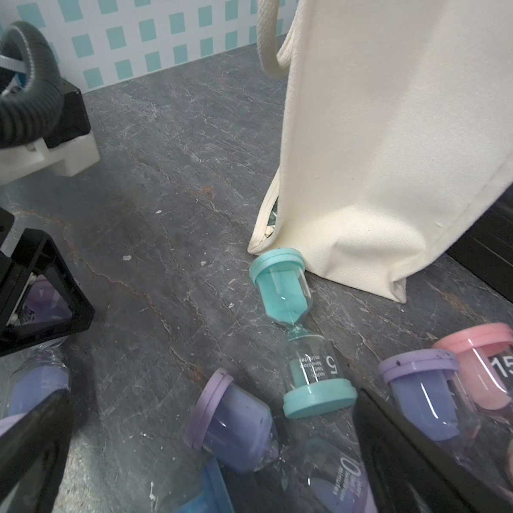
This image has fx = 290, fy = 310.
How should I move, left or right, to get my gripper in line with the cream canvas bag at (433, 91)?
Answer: The answer is right.
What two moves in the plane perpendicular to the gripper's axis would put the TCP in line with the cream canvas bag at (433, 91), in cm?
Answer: Move the gripper 10.8 cm to the right and 8.9 cm up.
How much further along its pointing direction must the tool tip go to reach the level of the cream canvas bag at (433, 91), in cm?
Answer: I'd say 9.9 cm.
